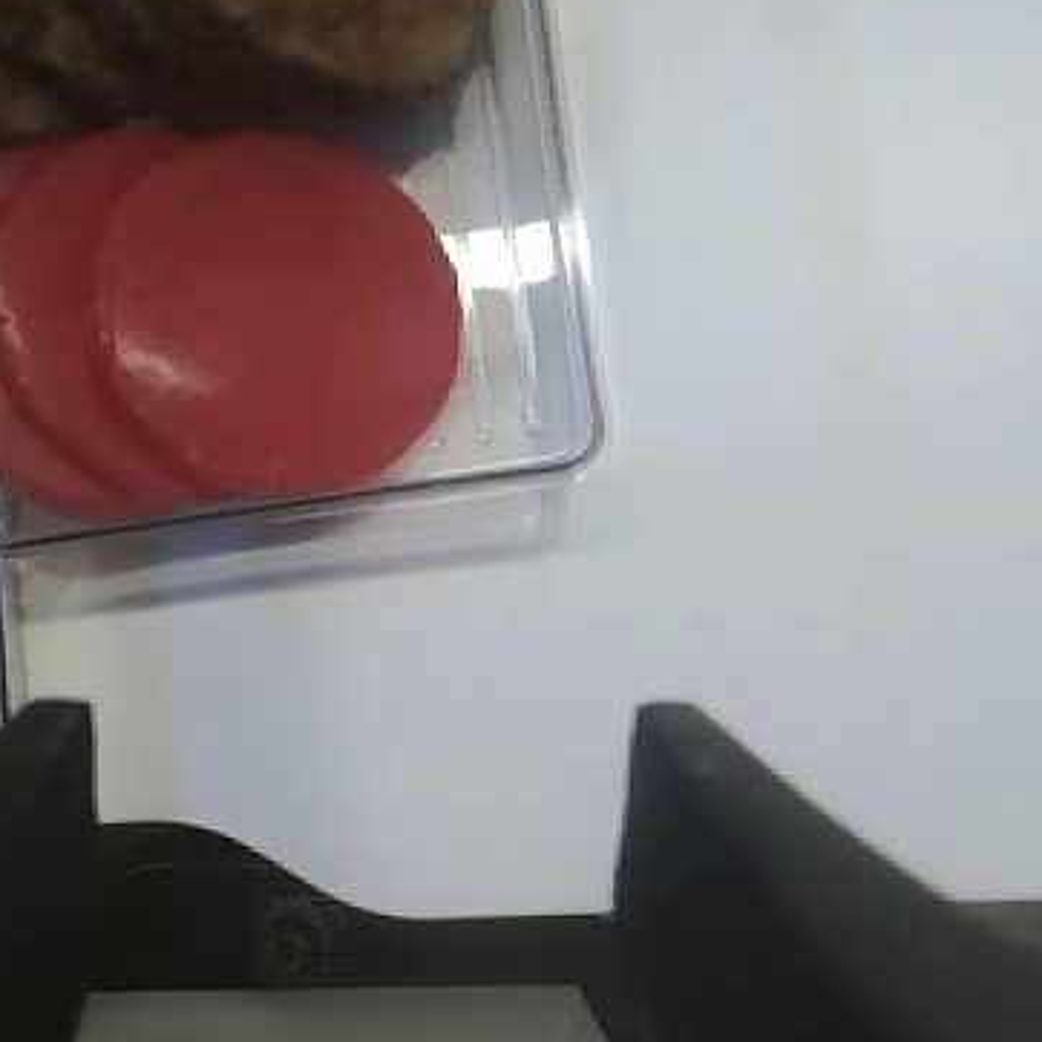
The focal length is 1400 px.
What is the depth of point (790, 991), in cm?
8.0
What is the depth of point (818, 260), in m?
0.305
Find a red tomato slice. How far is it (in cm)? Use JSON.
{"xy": [283, 318], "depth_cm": 29.3}
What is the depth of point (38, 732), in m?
0.108
